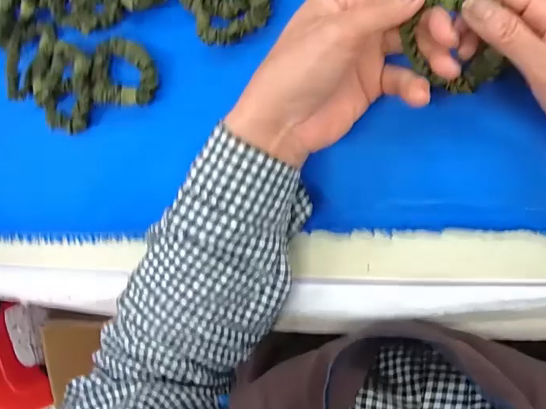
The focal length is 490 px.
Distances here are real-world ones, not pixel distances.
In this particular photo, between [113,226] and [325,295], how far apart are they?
7.37 inches

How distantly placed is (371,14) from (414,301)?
185 mm

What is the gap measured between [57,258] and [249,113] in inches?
10.08

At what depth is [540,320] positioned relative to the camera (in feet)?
0.935

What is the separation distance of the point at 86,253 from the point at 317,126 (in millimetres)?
241

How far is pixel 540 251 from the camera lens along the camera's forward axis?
0.280 m

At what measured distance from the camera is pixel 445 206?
300mm

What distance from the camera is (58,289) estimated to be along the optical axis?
0.410 metres

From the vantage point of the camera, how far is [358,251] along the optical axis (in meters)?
0.320

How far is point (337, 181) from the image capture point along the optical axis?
0.322 m

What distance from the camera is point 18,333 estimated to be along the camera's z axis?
155.3 cm

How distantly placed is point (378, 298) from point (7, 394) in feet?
3.264

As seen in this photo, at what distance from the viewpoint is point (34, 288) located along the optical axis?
42.3 centimetres

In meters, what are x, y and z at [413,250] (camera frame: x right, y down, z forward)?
(0.092, 0.030, 0.308)

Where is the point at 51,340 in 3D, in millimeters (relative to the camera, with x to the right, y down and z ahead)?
(-517, 289, 997)

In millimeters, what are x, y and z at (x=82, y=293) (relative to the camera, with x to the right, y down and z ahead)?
(-171, 74, 401)

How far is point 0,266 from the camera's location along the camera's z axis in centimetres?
43.8
